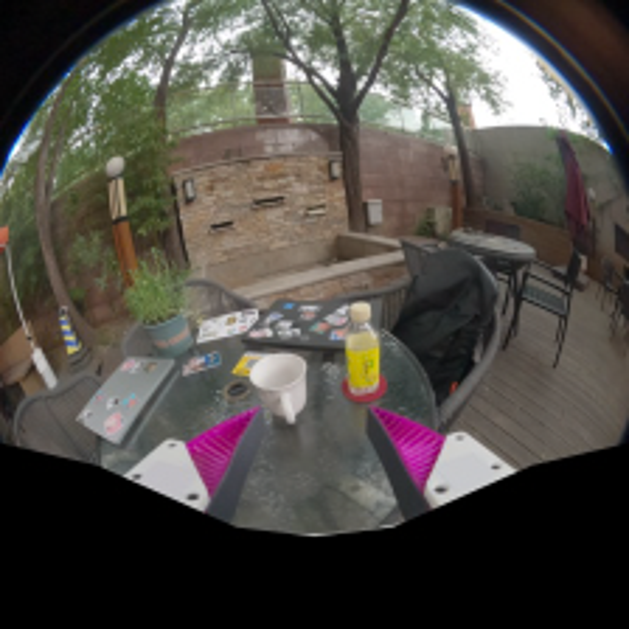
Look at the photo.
- Report the point-to-point distance between the spot at (287, 520) and the chair at (450, 315). Roughly is fine.
- Approximately 66 cm.
- How much distance separates the camera from the spot at (287, 520)? Roughly is fine.
- Approximately 19 cm.
- Which has the lower depth value, the chair at (450, 315) or the spot at (304, 161)?
- The chair at (450, 315).
- distance the spot at (195, 484) and the spot at (341, 136)
Roughly is fine.
- Approximately 424 cm.
- From where this photo was taken, how far away is the spot at (195, 484)? Roughly is fine.
- Approximately 6 cm.
